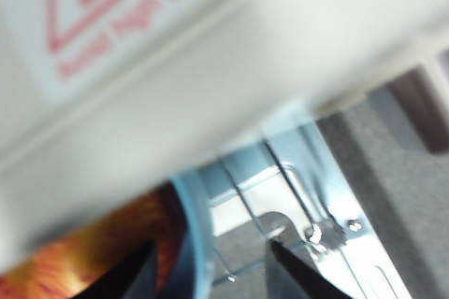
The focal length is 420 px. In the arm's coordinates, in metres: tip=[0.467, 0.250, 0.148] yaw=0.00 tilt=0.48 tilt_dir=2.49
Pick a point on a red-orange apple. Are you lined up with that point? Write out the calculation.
Red-orange apple: at (71, 261)
Where the gripper would land: (213, 250)
Gap right in the picture ≈ -0.034 m
Gap up in the picture ≈ 0.000 m
Picture right, in the arm's axes = (cos(yaw), sin(yaw)) = (cos(0.00), sin(0.00)) = (1.000, 0.000)
Picture up, in the arm's axes = (-sin(yaw), cos(yaw)) = (0.000, 1.000)
Move = gap right * picture right + gap up * picture up = -0.034 * (1.000, 0.000) + 0.000 * (0.000, 1.000) = (-0.034, 0.000) m
New position = tip + move = (0.467, 0.250) + (-0.034, 0.000) = (0.433, 0.250) m
Length of the move = sqrt((-0.034)^2 + 0.000^2) = 0.034 m
Lined up (within 0.02 m)? 0.034 >= 0.02, so no
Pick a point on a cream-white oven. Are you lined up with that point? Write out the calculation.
Cream-white oven: at (187, 58)
Where the gripper would land: (213, 250)
Gap right in the picture ≈ 0.029 m (as if seen from straight overhead; perspective puts the point's pixel left of the landing spot)
Gap up in the picture ≈ 0.046 m
Picture right, in the arm's axes = (cos(yaw), sin(yaw)) = (cos(0.00), sin(0.00)) = (1.000, 0.000)
Picture up, in the arm's axes = (-sin(yaw), cos(yaw)) = (0.000, 1.000)
Move = gap right * picture right + gap up * picture up = 0.029 * (1.000, 0.000) + 0.046 * (0.000, 1.000) = (0.029, 0.046) m
New position = tip + move = (0.467, 0.250) + (0.029, 0.046) = (0.496, 0.296) m
Length of the move = sqrt(0.029^2 + 0.046^2) = 0.054 m
Lined up (within 0.02 m)? 0.054 >= 0.02, so no
